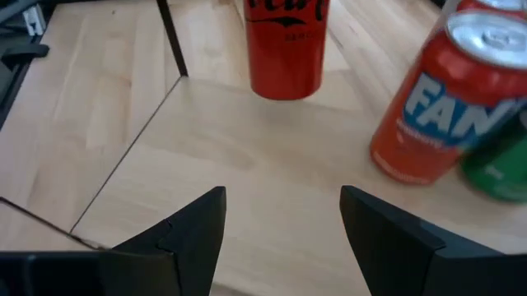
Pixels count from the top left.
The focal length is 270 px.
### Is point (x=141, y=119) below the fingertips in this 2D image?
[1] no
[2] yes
[1] no

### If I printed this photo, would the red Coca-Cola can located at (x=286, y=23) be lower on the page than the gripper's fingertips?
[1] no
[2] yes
[1] no

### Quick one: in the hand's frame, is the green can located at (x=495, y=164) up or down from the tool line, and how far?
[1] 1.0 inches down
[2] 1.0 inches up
[1] 1.0 inches down

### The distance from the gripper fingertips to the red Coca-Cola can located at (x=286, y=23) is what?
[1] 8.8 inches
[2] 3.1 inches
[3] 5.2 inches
[3] 5.2 inches

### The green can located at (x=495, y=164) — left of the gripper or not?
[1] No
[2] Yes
[1] No

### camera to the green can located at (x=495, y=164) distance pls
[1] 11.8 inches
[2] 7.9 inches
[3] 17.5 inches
[2] 7.9 inches

